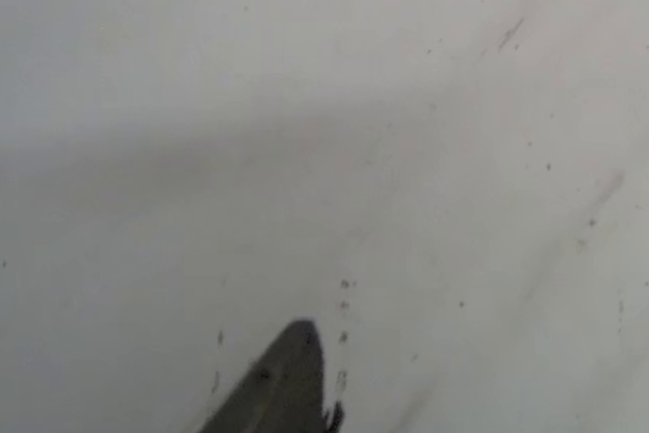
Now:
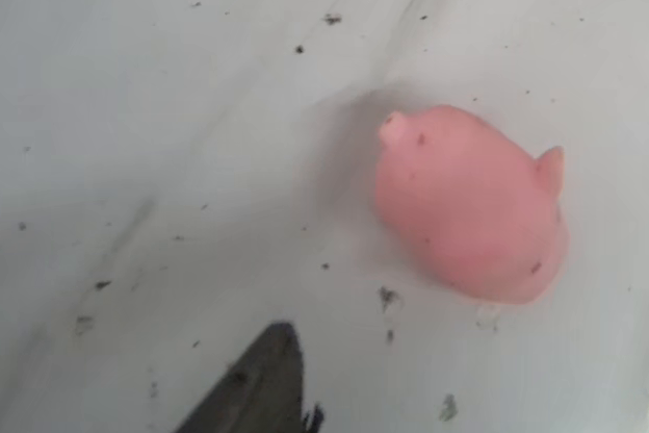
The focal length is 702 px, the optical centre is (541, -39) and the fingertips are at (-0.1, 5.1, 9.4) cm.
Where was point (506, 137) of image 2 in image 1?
out of view
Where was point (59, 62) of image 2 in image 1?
[570, 64]
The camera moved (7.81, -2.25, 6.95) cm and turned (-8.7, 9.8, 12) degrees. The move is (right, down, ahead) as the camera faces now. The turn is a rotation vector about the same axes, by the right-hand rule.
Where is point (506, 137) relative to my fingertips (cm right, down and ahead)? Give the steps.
Match in image 1: out of view, so can't triangulate
Estimated depth ≈ 17.8 cm
Right of the camera ≈ -0.9 cm
Down from the camera ≈ 4.2 cm
Offset = (right, down, depth) − fingertips = (-0.9, 4.2, 17.8) − (-0.1, 5.1, 9.4) = (-0.8, -0.9, 8.4) cm
Between the fingers? no
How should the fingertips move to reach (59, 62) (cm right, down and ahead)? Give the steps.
Match in image 1: (570, 64)
Lens distortion: small
With the camera's turn undone = (570, 64) rotated by (8.7, -9.8, -12) degrees = (460, -38)
Disparity in x = 460 − 59 = 401 px
Pixels from centre = 460 − 541 = -81 px
Depth = (focal length × move right − pixels from centre × move ahead) / disparity = (702 × 7.81 − (-81) × 6.95) / 401 = (5482.62 − (-562.95)) / 401 = 6045.57 / 401 = 15.1 cm
Right of the camera ≈ -10.4 cm
Down from the camera ≈ 2.0 cm
Offset = (right, down, depth) − fingertips = (-10.4, 2.0, 15.1) − (-0.1, 5.1, 9.4) = (-10.3, -3.1, 5.7) cm
Between the fingers? no
